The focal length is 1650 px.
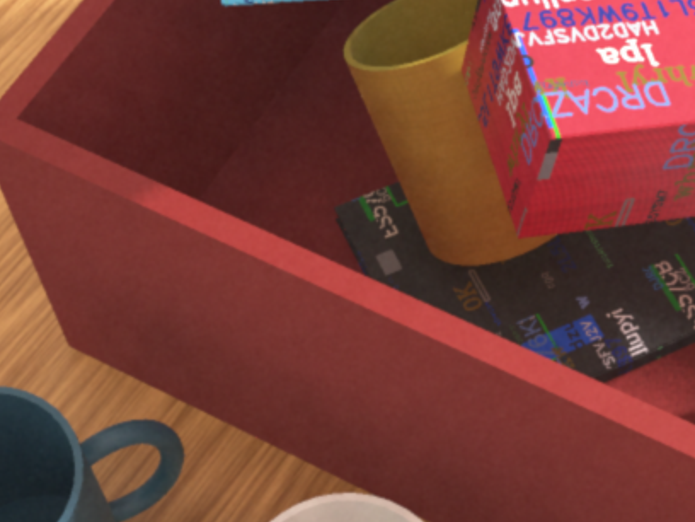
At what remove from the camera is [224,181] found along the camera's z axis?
0.819m

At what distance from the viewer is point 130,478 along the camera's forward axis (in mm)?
742

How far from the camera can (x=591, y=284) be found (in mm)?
761

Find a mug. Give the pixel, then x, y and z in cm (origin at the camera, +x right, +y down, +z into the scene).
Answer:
[2,502], at (-14.9, 10.4, 73.2)

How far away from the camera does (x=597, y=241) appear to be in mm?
773

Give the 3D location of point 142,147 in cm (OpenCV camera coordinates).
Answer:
(-9.0, -5.0, 73.8)

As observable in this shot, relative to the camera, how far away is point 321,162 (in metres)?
0.821

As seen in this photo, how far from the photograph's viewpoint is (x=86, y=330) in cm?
75.0

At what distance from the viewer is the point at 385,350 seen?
1.976 feet

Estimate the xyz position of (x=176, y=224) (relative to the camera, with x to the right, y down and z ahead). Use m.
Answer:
(-0.062, -0.013, 0.609)

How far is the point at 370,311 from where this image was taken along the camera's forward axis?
1.912 ft
